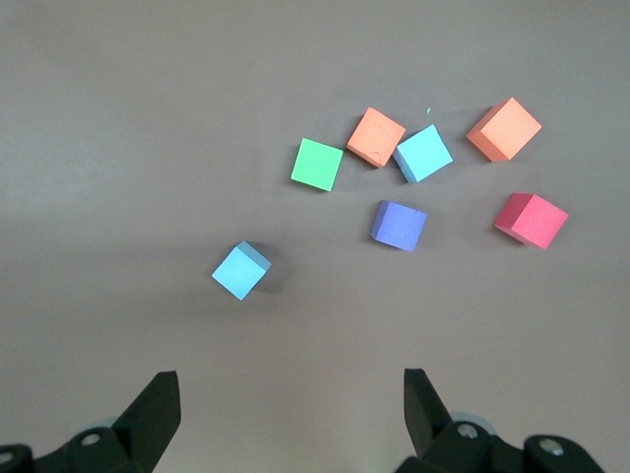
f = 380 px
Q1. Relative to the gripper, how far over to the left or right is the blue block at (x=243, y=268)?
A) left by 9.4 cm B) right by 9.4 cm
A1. A)

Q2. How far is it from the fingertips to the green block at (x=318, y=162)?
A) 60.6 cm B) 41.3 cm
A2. B)

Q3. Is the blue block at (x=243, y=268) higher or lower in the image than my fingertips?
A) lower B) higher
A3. B)

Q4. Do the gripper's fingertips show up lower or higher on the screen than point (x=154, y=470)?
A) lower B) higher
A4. B)

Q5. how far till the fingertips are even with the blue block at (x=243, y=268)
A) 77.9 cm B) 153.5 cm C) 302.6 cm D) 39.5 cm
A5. D)

